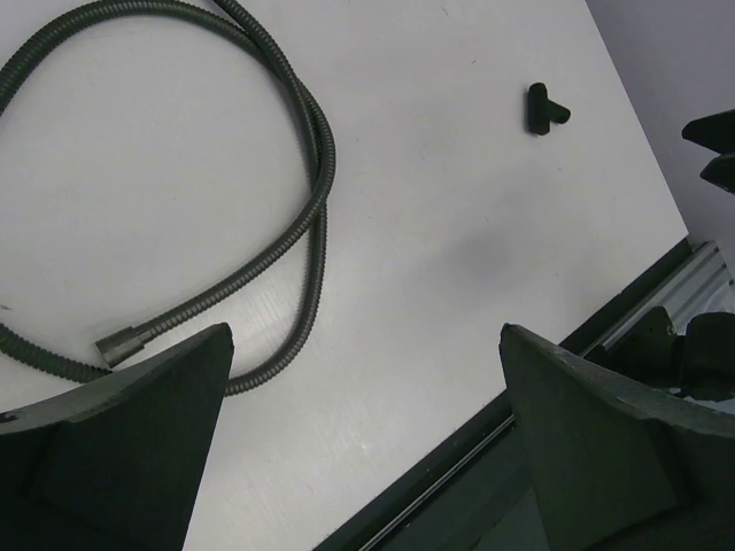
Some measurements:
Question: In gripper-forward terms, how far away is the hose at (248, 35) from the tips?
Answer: Looks like 347 millimeters.

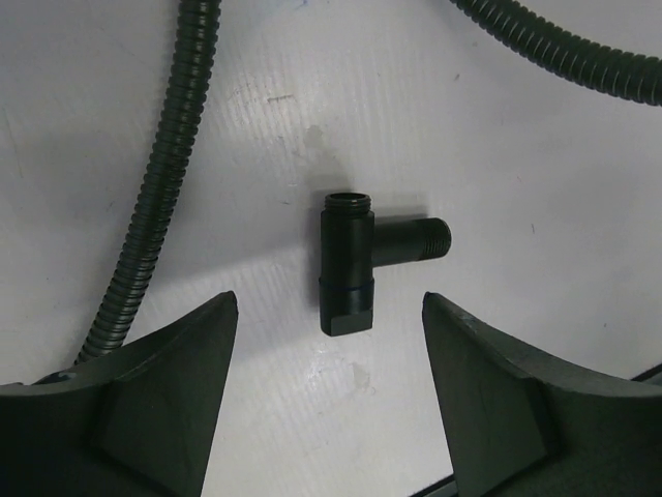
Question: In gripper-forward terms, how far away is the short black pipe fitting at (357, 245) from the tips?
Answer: Looks like 33 millimeters.

